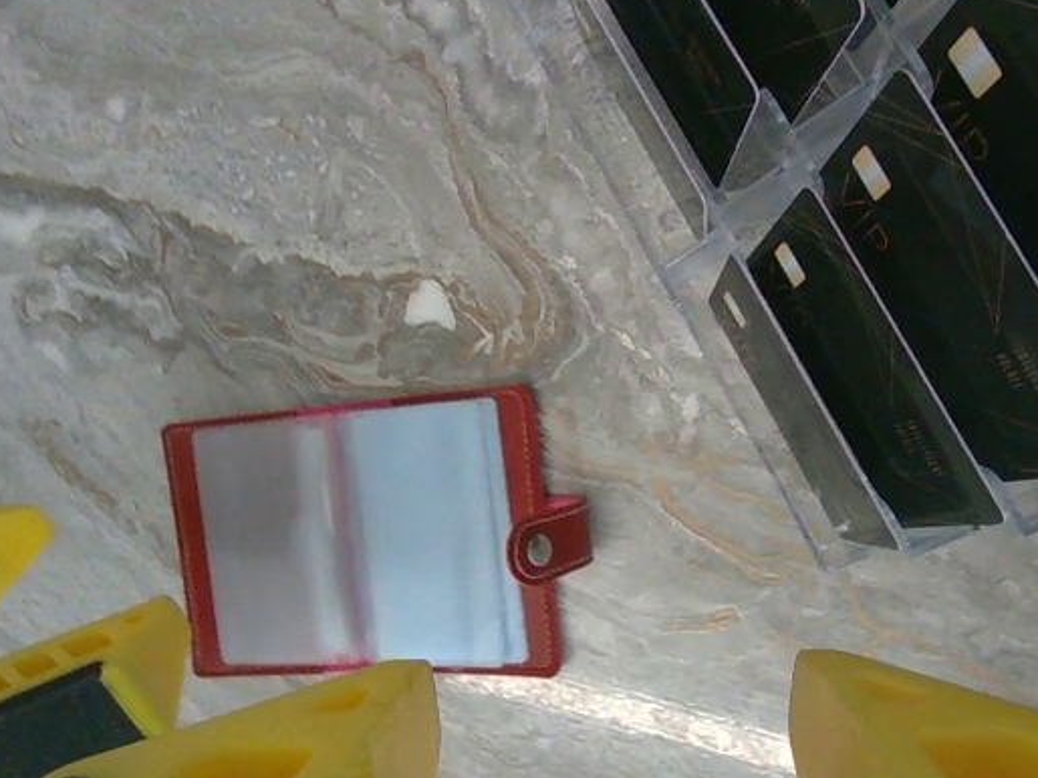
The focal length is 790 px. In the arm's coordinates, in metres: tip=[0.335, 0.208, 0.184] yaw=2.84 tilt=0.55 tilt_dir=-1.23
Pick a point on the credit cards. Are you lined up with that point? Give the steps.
Credit cards: at (905, 273)
Spot straight below the gripper: (795, 498)
Gap right in the image ≈ 0.034 m
Gap up in the image ≈ 0.061 m
Image right, in the arm's axes = (cos(yaw), sin(yaw)) = (cos(2.84), sin(2.84)) = (-0.955, 0.297)
Image up, in the arm's axes = (-sin(yaw), cos(yaw)) = (-0.297, -0.955)
Move = gap right × image right + gap up × image up = 0.034 × (-0.955, 0.297) + 0.061 × (-0.297, -0.955) = (-0.051, -0.048) m
Target = tip + move = (0.335, 0.208) + (-0.051, -0.048) = (0.284, 0.160) m
Length of the move = √((-0.051)² + (-0.048)²) = 0.070 m
Lined up (within 0.02 m)? 0.070 ≥ 0.02, so no
